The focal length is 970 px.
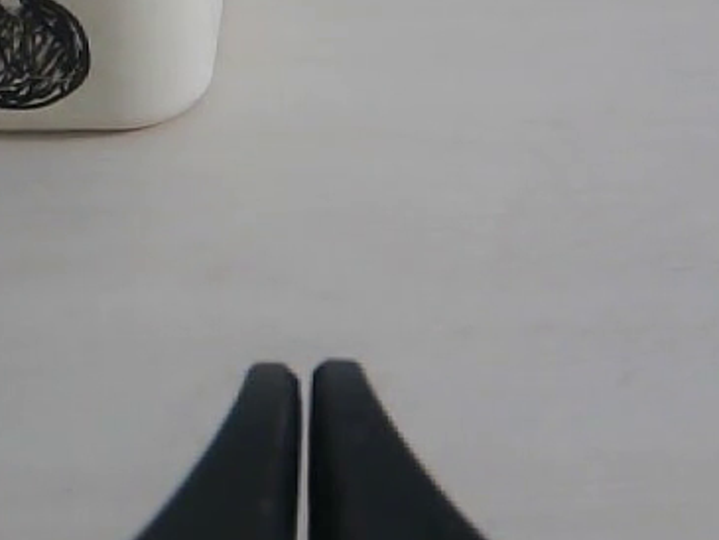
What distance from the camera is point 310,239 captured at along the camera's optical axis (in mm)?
413

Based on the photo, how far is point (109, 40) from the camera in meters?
0.427

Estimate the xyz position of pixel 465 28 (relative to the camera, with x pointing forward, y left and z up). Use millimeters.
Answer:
(560, -62, 141)

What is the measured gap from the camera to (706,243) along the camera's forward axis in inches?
16.37

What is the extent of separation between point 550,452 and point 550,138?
7.44 inches

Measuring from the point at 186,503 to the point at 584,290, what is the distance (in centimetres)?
32.3

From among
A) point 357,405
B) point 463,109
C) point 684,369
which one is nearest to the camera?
point 357,405

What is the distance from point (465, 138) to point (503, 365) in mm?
148

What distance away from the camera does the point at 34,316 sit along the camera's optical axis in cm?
37.6

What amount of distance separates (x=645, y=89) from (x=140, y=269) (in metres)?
0.280

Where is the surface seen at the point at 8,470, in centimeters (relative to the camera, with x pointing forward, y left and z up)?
(32.3, 11.5, -6.5)

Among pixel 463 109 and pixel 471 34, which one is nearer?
pixel 463 109

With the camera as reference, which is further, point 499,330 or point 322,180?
point 322,180

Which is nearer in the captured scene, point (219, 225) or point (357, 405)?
point (357, 405)

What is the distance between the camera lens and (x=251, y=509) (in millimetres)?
84

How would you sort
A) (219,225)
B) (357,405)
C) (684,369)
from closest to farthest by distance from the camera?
(357,405) < (684,369) < (219,225)

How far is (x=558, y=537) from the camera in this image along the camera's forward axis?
0.310m

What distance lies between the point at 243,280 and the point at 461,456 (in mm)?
117

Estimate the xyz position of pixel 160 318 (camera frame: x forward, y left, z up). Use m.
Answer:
(0.376, 0.077, -0.019)

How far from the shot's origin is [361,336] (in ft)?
1.217

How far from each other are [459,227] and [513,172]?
50 mm

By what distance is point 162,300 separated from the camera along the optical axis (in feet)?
1.258

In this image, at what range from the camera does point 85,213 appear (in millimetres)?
424
